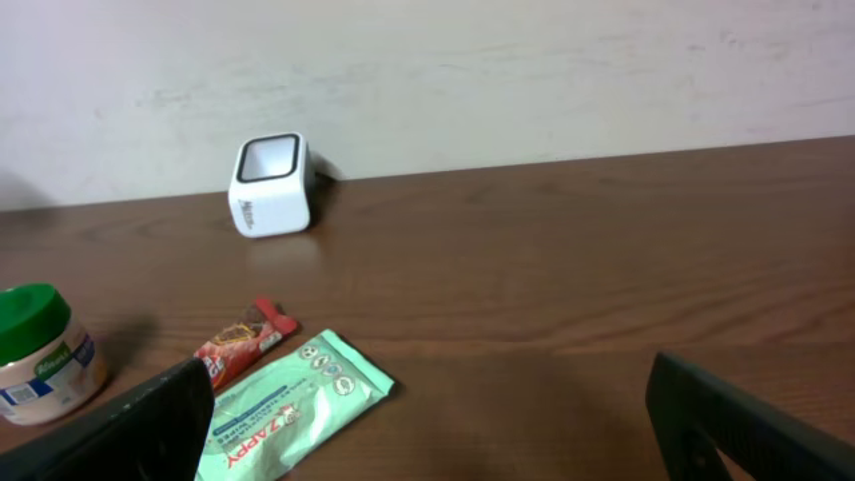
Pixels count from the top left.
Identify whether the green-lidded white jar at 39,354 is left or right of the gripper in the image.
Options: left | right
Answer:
left
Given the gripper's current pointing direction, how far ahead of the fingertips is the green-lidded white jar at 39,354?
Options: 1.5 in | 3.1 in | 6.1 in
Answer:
6.1 in
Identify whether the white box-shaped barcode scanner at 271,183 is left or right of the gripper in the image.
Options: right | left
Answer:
left
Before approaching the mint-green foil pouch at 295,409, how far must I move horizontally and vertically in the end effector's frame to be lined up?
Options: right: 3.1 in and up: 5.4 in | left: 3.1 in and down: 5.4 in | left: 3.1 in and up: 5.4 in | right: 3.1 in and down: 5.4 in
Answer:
left: 3.1 in and down: 5.4 in
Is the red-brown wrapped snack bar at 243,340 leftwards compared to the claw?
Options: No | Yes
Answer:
Yes
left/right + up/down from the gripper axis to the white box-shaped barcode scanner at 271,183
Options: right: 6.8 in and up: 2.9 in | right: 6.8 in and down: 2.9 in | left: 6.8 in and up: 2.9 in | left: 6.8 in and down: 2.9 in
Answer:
left: 6.8 in and down: 2.9 in
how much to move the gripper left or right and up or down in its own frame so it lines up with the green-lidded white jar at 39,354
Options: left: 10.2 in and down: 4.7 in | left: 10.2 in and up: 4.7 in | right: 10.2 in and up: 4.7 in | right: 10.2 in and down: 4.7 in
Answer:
left: 10.2 in and down: 4.7 in
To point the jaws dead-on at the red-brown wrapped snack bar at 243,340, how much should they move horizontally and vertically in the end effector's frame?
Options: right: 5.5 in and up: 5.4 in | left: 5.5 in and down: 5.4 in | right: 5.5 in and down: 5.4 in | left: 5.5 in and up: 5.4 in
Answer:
left: 5.5 in and down: 5.4 in
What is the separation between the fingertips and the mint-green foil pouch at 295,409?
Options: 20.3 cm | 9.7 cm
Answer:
20.3 cm
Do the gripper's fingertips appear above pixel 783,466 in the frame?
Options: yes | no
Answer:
yes
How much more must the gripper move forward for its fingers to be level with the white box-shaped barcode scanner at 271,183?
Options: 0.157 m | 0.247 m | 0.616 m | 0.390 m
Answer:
0.390 m
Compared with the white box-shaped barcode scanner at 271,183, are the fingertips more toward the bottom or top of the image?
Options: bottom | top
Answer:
bottom
